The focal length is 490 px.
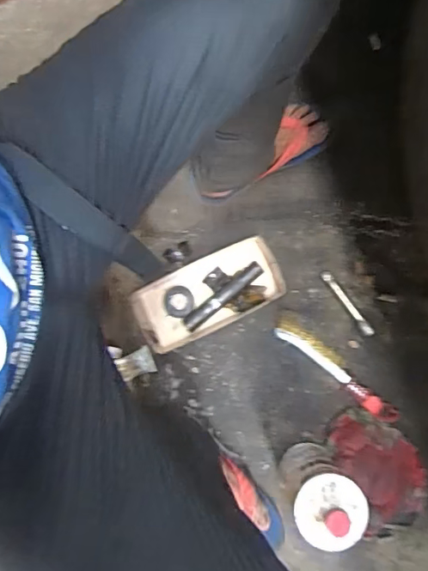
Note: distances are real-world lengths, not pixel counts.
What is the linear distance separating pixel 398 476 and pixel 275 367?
246 mm

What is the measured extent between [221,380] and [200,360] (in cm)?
4.7

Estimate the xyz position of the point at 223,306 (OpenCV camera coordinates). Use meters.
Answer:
(0.016, 0.033, 0.819)

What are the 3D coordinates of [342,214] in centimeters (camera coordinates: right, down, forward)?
(21.9, -12.2, 83.2)

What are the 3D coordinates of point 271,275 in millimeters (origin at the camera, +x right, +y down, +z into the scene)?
(95, -18, 819)

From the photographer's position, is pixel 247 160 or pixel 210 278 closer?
pixel 247 160

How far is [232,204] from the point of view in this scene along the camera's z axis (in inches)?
32.85

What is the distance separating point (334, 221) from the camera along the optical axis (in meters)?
0.832

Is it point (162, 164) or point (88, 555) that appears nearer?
point (88, 555)

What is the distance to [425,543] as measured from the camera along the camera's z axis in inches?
31.74

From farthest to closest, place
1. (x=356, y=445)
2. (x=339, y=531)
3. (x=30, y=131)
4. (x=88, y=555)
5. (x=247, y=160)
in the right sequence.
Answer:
(x=356, y=445) > (x=247, y=160) > (x=339, y=531) > (x=30, y=131) > (x=88, y=555)

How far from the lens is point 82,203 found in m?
0.442

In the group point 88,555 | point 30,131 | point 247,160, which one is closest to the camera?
point 88,555

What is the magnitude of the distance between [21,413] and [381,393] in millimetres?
591

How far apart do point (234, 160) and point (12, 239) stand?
37.5 centimetres

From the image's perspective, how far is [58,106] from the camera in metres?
0.422

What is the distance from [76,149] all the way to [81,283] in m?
0.123

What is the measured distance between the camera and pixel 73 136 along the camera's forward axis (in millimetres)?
420

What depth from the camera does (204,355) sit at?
0.824m

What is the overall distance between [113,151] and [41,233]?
0.325 ft

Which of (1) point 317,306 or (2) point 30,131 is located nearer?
(2) point 30,131

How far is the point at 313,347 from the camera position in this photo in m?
0.801

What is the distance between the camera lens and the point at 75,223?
444mm
